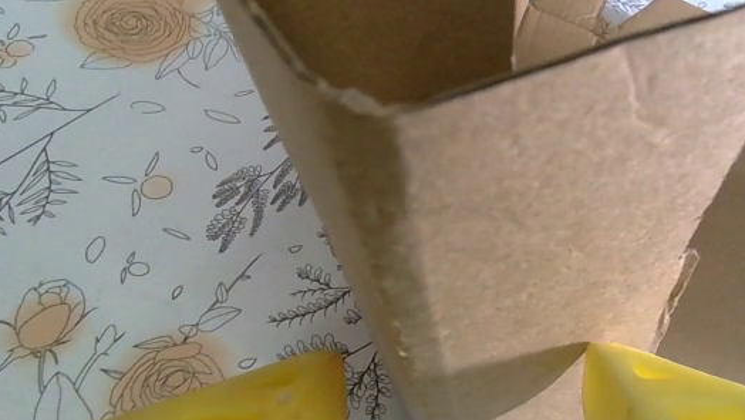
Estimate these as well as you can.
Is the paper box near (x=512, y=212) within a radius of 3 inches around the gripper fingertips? Yes.
